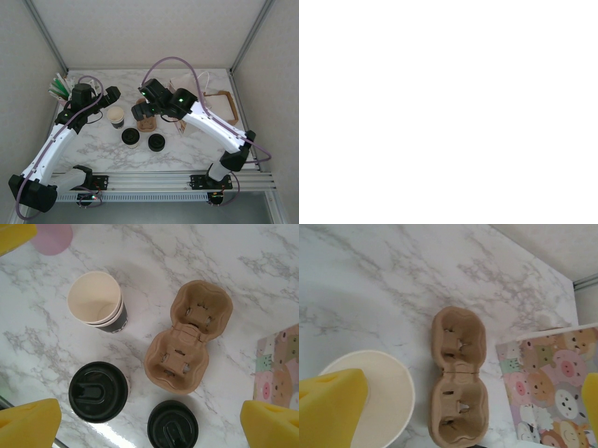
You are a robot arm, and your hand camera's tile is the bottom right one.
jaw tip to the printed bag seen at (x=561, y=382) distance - 0.32 meters
